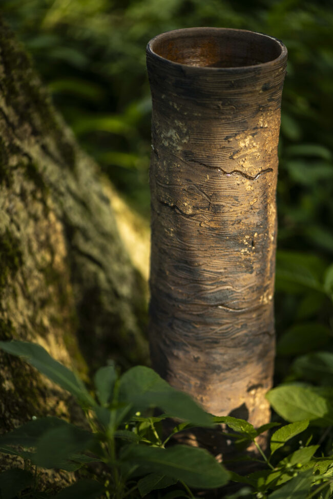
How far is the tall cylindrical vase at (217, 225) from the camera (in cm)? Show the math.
Edges: (215, 27), (215, 415)
True size ≈ 39.0 cm
Size in the image = 415 - 27 = 388 px
Focal length ≈ 1280 px
Depth = focal length × true size / size in the image = 1280 × 39.0 / 388 = 128.7 cm
